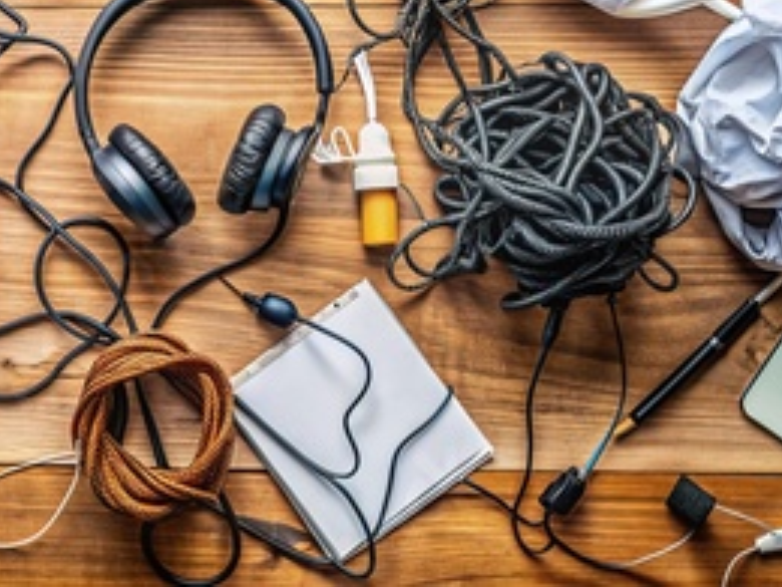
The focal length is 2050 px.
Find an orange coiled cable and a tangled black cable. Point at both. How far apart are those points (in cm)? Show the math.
Orange coiled cable: pixel (127, 468), depth: about 139.6 cm
Tangled black cable: pixel (509, 121), depth: about 141.5 cm
Gap across the image: about 35.3 cm
Depth gap = 141.5 - 139.6 = 1.9 cm
Distance = sqrt(gap across the image^2 + depth gap^2) = sqrt(35.3^2 + 1.9^2) = 35.4 cm
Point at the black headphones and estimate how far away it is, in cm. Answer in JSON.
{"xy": [260, 130], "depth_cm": 140.1}
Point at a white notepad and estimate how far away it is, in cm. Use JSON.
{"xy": [377, 422], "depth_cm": 147.5}
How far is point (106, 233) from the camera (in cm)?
148.2
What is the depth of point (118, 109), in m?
1.49
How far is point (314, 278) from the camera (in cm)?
148.8
